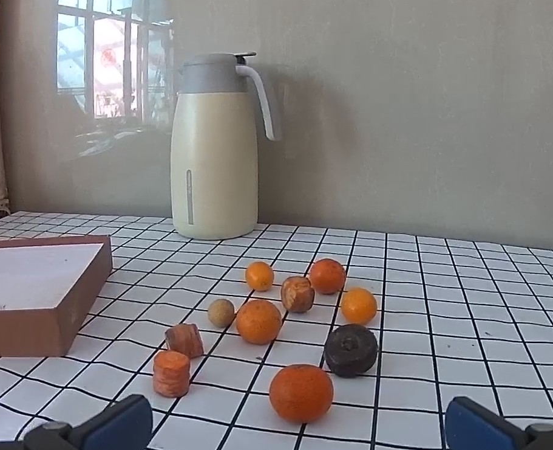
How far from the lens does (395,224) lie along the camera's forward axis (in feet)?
2.422

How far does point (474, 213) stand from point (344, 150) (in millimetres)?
238

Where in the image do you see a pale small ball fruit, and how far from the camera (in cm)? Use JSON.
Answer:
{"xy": [220, 312], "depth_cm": 41.3}

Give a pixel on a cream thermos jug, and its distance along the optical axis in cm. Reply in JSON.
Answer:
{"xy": [213, 149], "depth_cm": 64.2}

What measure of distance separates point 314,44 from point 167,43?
264 mm

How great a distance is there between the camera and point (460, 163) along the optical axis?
689 mm

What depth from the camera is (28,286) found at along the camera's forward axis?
1.642ft

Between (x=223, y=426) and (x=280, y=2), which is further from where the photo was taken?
(x=280, y=2)

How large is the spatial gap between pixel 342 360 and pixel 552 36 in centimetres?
63.8

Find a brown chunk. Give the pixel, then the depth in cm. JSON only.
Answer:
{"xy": [297, 293], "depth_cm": 43.7}

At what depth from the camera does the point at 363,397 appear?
1.029 ft

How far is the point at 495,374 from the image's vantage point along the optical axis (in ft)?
1.091

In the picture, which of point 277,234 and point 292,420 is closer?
point 292,420

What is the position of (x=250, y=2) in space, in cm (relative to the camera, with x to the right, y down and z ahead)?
(-4.8, -38.2, 71.0)

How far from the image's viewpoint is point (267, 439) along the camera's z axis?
0.269m

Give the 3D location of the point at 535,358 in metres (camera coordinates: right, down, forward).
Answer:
(0.237, 0.115, 0.352)

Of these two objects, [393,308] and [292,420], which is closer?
[292,420]

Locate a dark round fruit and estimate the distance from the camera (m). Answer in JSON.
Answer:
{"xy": [351, 349], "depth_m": 0.339}

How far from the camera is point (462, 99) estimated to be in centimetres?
66.5

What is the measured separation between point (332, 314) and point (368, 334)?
102mm

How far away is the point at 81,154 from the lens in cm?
85.7
